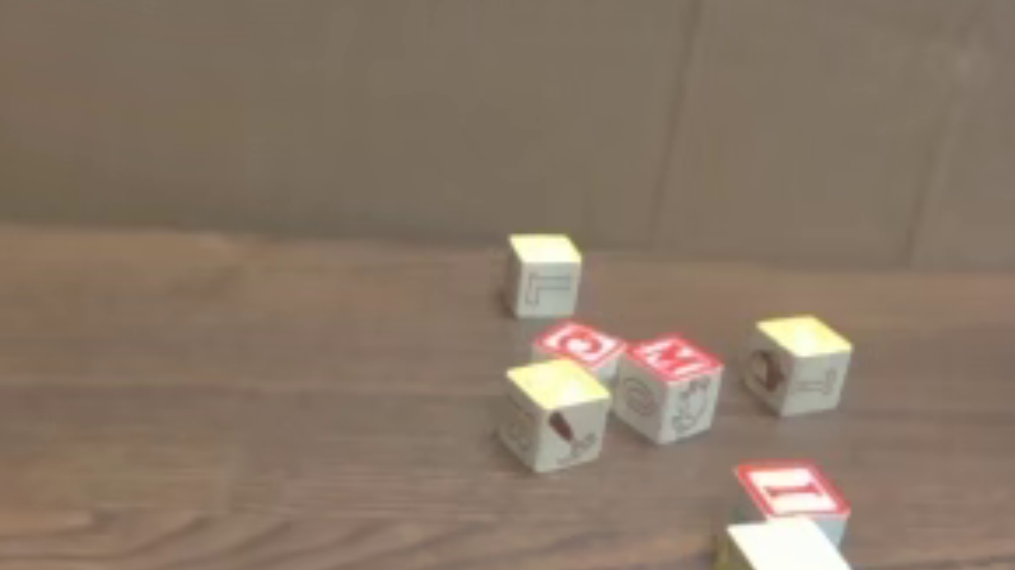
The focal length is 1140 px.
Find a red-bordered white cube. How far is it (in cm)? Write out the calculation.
Location: (670, 368)
Endpoints: (657, 442), (675, 335)
Span in the image = sqrt((675 - 657)^2 + (442 - 335)^2) = 109 px
Actual span ≈ 4.5 cm
Distance = focal length * actual span / span in the image = 1140 * 4.5 / 109 = 47.1 cm
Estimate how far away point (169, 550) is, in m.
0.380
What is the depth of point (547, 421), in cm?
42.0
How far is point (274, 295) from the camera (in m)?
0.550
